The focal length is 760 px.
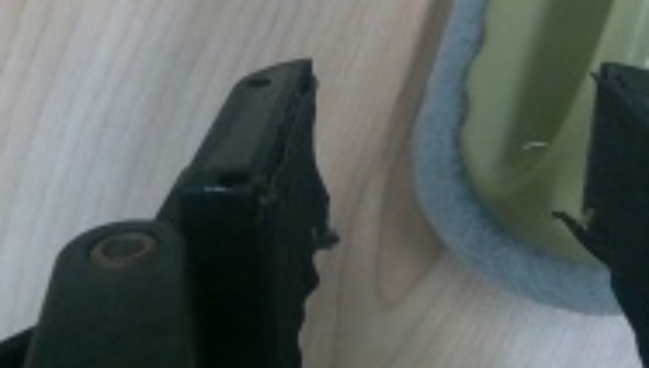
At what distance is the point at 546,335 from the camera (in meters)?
0.194

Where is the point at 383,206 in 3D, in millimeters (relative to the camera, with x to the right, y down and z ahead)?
(16, 6, 200)

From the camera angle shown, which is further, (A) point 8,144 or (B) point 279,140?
(A) point 8,144

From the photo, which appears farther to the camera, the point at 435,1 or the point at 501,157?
the point at 435,1

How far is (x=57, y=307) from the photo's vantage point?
0.225ft

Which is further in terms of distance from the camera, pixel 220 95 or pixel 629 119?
pixel 220 95

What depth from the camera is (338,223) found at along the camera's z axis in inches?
7.95

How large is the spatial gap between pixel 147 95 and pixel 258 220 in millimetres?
140

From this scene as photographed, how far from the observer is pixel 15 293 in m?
0.215

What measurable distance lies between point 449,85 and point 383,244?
48 millimetres

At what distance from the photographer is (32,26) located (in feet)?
0.703

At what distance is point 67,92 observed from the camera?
21.3cm

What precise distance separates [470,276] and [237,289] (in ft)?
0.410

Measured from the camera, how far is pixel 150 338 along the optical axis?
2.55 inches

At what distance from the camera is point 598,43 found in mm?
152

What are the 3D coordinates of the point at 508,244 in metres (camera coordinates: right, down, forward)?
(0.042, 0.014, 0.172)

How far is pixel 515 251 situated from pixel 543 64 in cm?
4.3

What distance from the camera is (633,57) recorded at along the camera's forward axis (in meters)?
0.144

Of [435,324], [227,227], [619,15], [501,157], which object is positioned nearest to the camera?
[227,227]

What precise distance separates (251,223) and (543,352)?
137 mm

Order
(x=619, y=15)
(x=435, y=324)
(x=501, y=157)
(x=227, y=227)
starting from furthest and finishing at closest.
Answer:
(x=435, y=324), (x=501, y=157), (x=619, y=15), (x=227, y=227)

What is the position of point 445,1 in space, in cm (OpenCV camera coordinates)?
(3.3, -4.9, 19.8)

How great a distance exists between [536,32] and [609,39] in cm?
2.4
